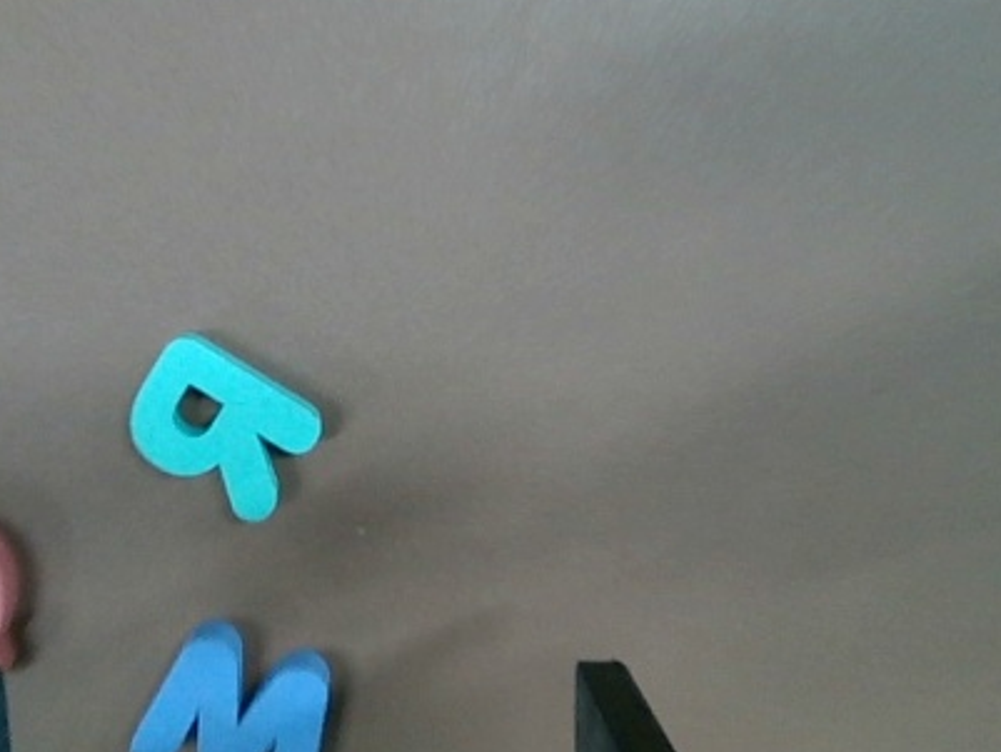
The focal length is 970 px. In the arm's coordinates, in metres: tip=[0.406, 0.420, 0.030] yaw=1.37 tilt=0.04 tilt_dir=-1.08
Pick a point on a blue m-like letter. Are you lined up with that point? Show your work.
Blue m-like letter: pixel (198, 695)
Spot straight below the gripper: (308, 594)
Error right in the picture ~ -0.021 m
Error up in the picture ~ -0.017 m
Picture right, in the arm's axes = (cos(yaw), sin(yaw)) = (cos(1.37), sin(1.37)) = (0.199, 0.980)
Picture up, in the arm's axes = (-sin(yaw), cos(yaw)) = (-0.980, 0.199)
Move = error right * picture right + error up * picture up = -0.021 * (0.199, 0.980) + (-0.017) * (-0.980, 0.199) = (0.012, -0.024) m
New position = tip + move = (0.406, 0.420) + (0.012, -0.024) = (0.418, 0.396) m
Distance to move = sqrt(0.012**2 + (-0.024)**2) = 0.027 m
Lined up (within 0.02 m)? 0.027 >= 0.02, so no
